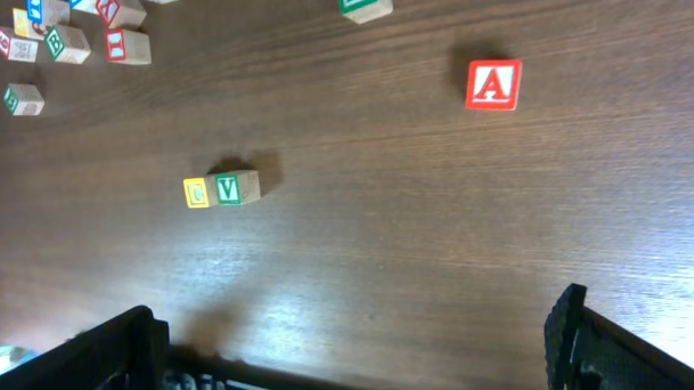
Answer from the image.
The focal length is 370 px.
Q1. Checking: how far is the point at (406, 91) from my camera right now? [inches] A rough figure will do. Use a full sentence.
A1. The point at (406, 91) is at a depth of 12 in.

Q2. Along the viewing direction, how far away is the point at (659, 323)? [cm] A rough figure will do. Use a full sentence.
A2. The camera is separated from the point at (659, 323) by 25 cm.

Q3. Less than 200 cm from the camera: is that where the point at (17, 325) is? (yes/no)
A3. Yes

